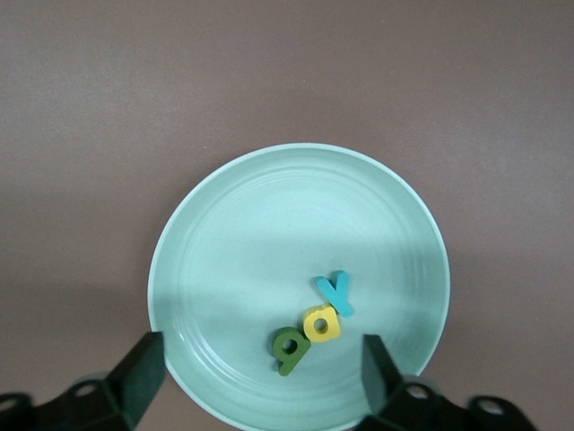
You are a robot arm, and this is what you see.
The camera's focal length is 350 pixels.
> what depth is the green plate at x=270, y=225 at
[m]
Approximately 0.240 m.
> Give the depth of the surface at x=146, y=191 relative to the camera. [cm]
Approximately 23.7 cm.
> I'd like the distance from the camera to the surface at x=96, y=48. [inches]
Approximately 8.9 in.
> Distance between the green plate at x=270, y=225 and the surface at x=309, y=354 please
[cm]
Approximately 9.9 cm.
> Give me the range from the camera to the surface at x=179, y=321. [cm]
Approximately 23.3 cm.
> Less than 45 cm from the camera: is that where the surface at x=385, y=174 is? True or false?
True.
